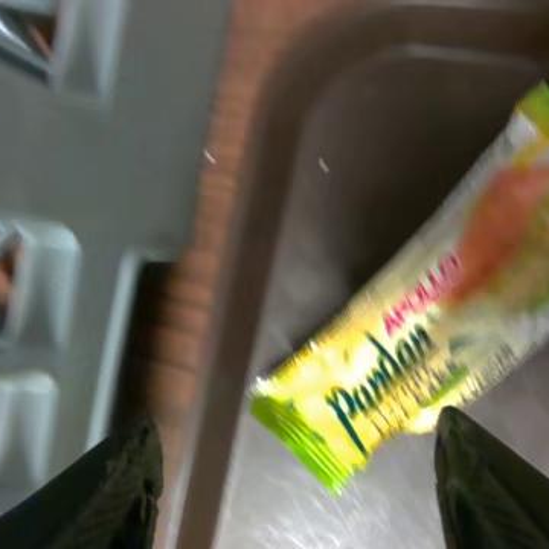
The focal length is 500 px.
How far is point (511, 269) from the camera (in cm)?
14.5
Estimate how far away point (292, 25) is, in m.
0.179
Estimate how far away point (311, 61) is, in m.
0.176
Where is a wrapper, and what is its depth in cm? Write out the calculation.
Location: (461, 327)
Opposite edges: (406, 244), (520, 358)
Span in pixels = √((520 − 406)² + (358 − 244)²) = 161 px
Real span ≈ 4.8 cm
Distance from the camera = focal length × real span / span in pixels = 500 × 4.8 / 161 = 14.9 cm
